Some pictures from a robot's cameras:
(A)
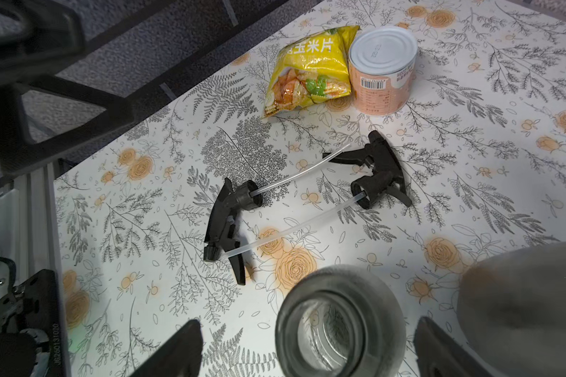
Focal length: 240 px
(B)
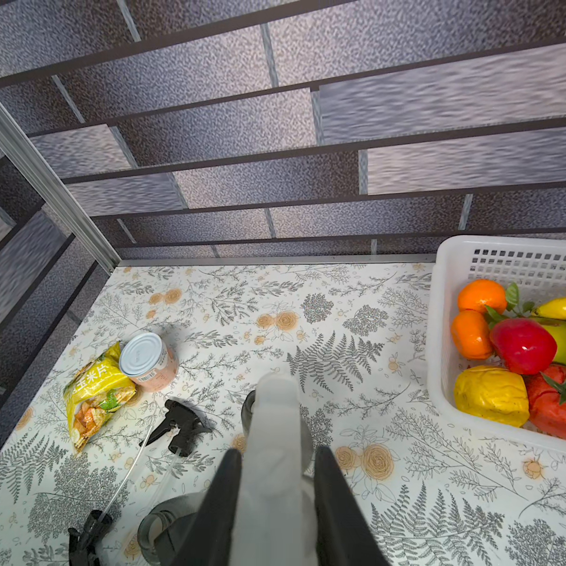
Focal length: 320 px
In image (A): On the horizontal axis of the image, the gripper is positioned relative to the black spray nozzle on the left.
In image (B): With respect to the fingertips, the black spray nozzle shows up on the left side of the frame.
